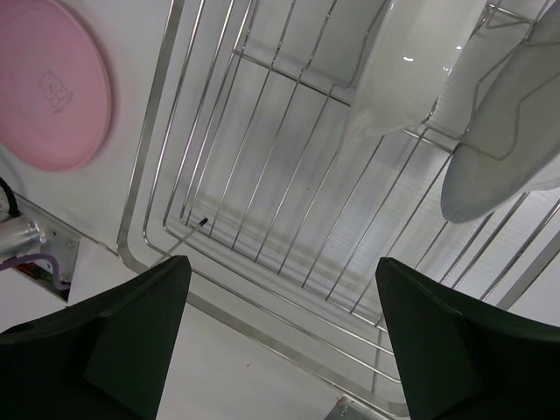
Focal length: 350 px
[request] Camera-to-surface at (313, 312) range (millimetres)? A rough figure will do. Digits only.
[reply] 404
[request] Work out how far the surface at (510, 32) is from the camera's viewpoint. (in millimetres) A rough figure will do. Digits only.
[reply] 277
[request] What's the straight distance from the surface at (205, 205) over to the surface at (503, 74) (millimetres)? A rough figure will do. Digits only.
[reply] 318
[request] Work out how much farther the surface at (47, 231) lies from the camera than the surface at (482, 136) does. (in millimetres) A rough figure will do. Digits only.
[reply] 210
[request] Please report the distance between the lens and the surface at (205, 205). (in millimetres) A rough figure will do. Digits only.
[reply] 404
